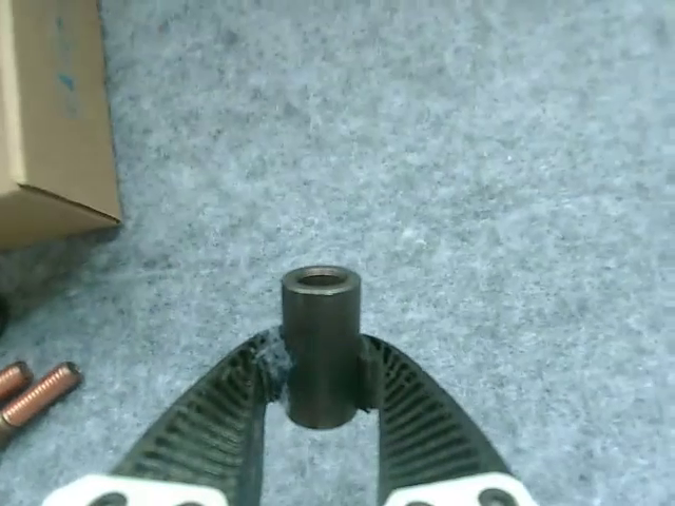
What's the depth of pixel 366,39 in this frame?
(A) 0.037 m
(B) 0.109 m
(C) 0.063 m
(D) 0.187 m

(D)

camera to pixel 351,484 distance pls
(A) 0.094 m
(B) 0.165 m

(B)

distance from camera to pixel 293,438?
(A) 0.169 m
(B) 0.062 m
(C) 0.103 m

(A)

